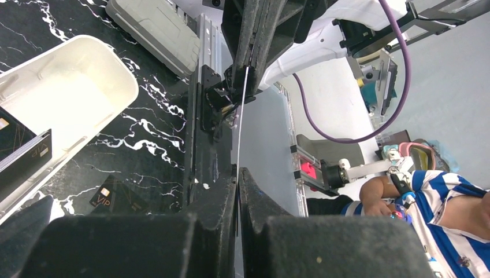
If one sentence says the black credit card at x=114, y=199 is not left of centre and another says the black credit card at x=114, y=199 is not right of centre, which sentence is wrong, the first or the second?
The first
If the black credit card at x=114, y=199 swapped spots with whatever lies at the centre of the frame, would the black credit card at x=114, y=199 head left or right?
Right
